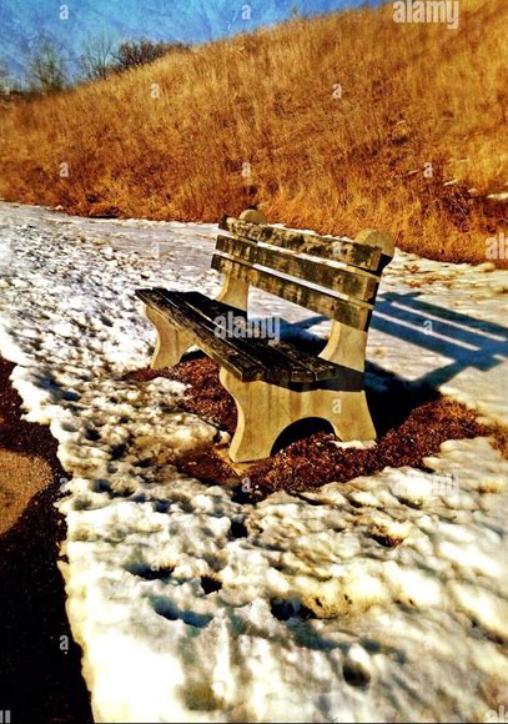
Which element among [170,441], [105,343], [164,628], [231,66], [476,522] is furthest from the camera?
[231,66]

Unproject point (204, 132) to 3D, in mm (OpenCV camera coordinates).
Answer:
(-1194, -5470, 12576)

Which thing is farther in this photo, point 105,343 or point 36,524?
point 105,343

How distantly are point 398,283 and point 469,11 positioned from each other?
9.83 m

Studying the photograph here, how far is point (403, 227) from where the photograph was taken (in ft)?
28.2

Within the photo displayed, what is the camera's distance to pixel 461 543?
2.39m

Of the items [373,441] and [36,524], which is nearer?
[36,524]

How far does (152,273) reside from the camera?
6.92m

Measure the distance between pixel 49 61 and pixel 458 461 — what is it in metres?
20.4

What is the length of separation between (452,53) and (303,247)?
419 inches

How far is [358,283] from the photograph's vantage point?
2804 millimetres

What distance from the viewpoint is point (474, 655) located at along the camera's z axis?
74.6 inches

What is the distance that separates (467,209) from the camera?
834 cm

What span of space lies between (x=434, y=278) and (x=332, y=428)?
14.1 ft

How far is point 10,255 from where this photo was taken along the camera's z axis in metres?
7.20

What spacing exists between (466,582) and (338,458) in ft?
3.75

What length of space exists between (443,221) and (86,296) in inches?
223

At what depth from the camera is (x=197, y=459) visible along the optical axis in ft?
10.5

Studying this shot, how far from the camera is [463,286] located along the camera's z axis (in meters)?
6.69

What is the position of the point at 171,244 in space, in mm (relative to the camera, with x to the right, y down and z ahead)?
(-1408, -2015, 9008)

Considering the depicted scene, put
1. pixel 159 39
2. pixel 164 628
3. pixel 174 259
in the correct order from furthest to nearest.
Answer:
pixel 159 39
pixel 174 259
pixel 164 628

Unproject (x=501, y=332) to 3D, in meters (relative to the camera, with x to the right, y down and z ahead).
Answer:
(2.43, -0.29, 5.23)

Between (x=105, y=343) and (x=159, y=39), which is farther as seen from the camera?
(x=159, y=39)
